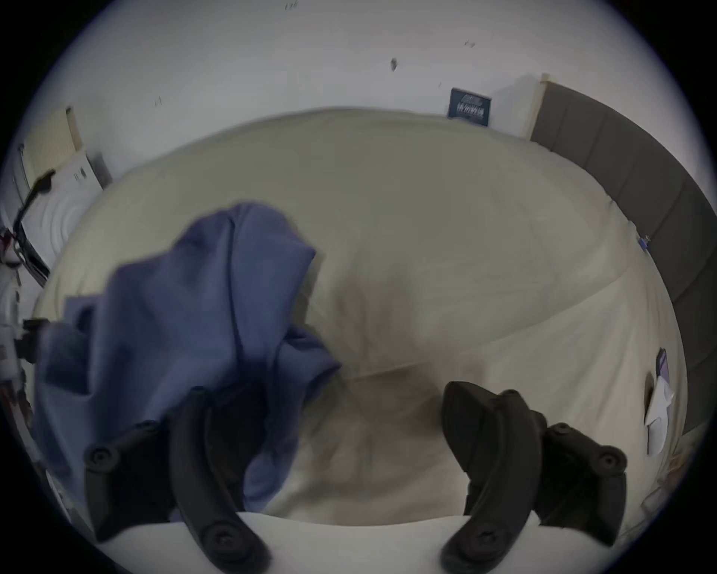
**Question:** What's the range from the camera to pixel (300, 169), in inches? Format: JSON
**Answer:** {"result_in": 6.9}

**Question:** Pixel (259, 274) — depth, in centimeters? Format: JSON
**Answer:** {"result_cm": 9.3}

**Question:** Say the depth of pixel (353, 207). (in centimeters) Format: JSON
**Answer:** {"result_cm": 14.0}

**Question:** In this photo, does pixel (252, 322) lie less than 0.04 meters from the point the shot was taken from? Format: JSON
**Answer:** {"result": false}

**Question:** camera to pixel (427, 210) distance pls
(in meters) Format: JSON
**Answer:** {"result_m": 0.139}

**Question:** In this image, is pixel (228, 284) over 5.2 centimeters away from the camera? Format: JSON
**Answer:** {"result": true}

